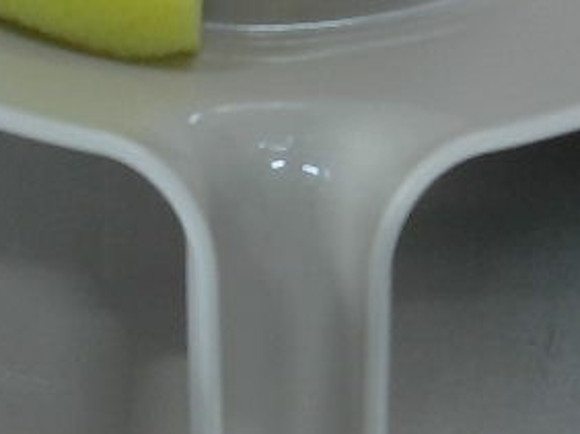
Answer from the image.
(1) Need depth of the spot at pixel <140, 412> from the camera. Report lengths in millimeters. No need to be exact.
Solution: around 223 millimeters
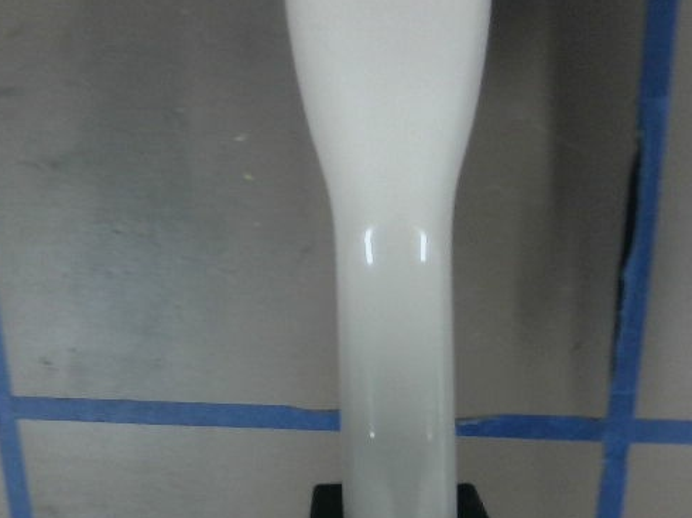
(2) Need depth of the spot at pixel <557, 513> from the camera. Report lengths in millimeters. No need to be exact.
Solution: around 251 millimeters
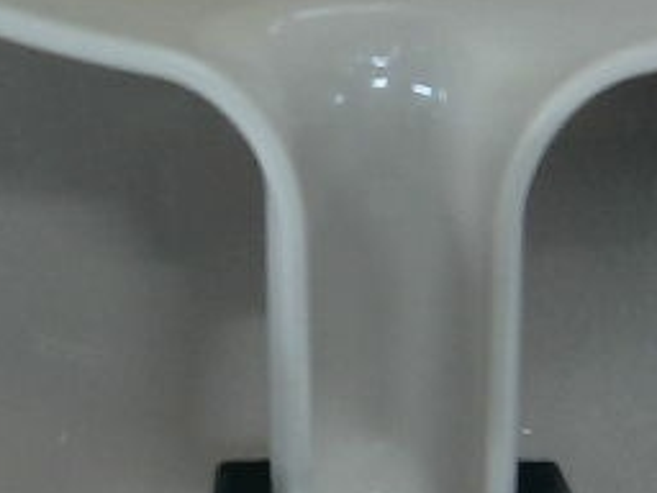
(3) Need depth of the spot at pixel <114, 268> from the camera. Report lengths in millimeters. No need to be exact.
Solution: around 216 millimeters
